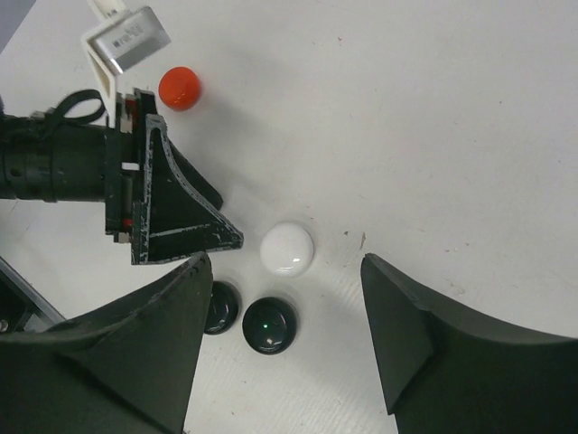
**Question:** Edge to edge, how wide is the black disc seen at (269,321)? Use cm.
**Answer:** 4.7cm

